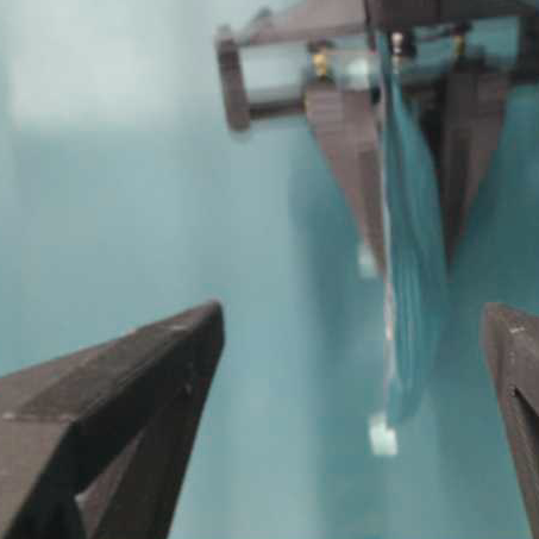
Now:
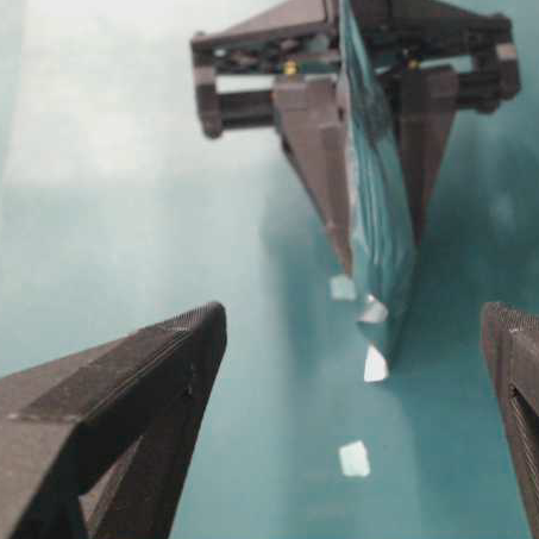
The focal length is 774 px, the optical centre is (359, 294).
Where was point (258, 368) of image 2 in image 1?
[289, 347]
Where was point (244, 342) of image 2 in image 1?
[274, 320]
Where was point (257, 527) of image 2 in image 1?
[291, 499]
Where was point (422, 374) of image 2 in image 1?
[449, 358]
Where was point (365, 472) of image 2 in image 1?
[394, 453]
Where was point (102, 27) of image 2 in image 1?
out of view
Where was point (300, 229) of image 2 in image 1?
[328, 199]
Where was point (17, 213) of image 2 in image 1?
[32, 172]
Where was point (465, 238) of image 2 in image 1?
[499, 215]
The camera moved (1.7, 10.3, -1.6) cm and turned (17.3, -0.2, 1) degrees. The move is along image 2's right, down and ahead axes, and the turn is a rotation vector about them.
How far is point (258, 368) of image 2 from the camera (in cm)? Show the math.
Same point in image 1: (289, 347)
Lens distortion: small
Without the rotation = (289, 347) rotated by (-17.3, 0.2, -1) degrees = (290, 596)
Disparity in y = 596 - 368 = 228 px
Pixels from centre = 596 - 294 = 302 px
Depth = (focal length × move down - pixels from centre × move ahead) / disparity = (774 × 10.3 - 302 × (-1.6)) / 228 = (7972.2 - (-483.2)) / 228 = 8455.4 / 228 = 37.1 cm
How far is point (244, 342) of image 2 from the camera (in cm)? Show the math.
Same point in image 1: (274, 320)
Lens distortion: small
Without the rotation = (274, 320) rotated by (-17.3, 0.2, -1) degrees = (274, 565)
Disparity in y = 565 - 342 = 223 px
Pixels from centre = 565 - 294 = 271 px
Depth = (focal length × move down - pixels from centre × move ahead) / disparity = (774 × 10.3 - 271 × (-1.6)) / 223 = (7972.2 - (-433.6)) / 223 = 8405.8 / 223 = 37.7 cm
